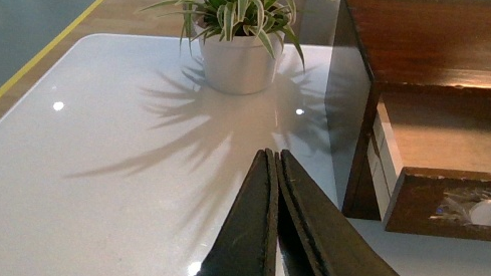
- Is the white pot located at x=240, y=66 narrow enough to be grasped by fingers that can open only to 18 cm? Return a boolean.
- true
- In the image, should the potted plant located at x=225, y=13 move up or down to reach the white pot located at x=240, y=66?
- down
